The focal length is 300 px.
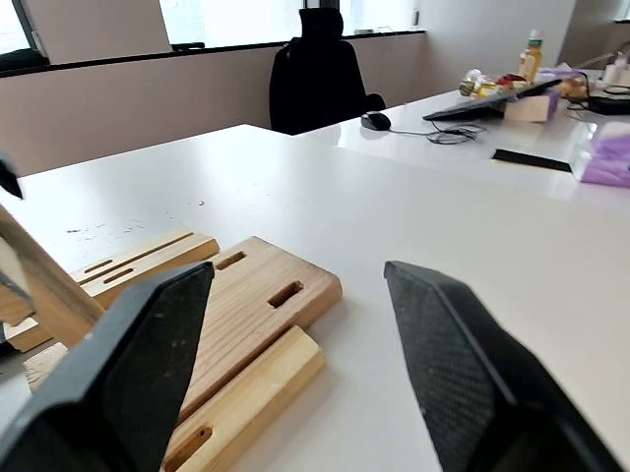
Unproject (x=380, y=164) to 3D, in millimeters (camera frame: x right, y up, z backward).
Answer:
(148, 175, -592)

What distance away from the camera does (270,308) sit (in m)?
0.261

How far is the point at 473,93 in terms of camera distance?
1.080m

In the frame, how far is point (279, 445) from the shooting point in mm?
193

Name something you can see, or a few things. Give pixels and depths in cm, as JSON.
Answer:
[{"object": "black office chair", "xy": [325, 69], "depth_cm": 147.6}, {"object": "bottle", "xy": [532, 47], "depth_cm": 100.1}, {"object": "mouse", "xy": [374, 120], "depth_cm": 81.7}]

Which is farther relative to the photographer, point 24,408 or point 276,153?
point 276,153

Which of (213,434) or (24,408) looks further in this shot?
(213,434)

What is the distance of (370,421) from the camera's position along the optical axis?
0.659ft

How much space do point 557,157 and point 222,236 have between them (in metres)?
0.616

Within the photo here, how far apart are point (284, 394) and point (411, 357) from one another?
0.146 m

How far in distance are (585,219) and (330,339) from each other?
37.4 centimetres

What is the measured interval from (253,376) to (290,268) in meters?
0.120

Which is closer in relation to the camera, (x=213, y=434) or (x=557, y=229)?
(x=213, y=434)

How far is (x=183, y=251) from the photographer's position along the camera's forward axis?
351 millimetres

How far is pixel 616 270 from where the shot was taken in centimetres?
29.9

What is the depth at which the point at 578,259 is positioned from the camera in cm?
31.8

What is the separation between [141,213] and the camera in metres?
0.487

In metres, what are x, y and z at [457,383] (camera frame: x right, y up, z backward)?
(0.032, -0.028, -0.063)
